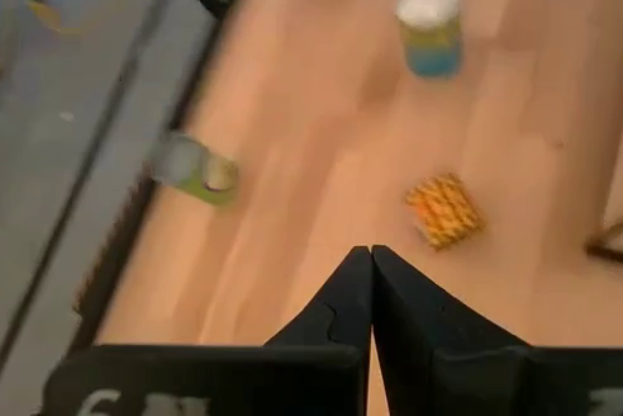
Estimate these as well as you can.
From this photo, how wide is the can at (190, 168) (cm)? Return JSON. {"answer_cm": 5.8}
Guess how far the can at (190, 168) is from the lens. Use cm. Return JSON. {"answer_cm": 46.6}
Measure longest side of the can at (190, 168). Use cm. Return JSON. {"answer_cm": 10.4}
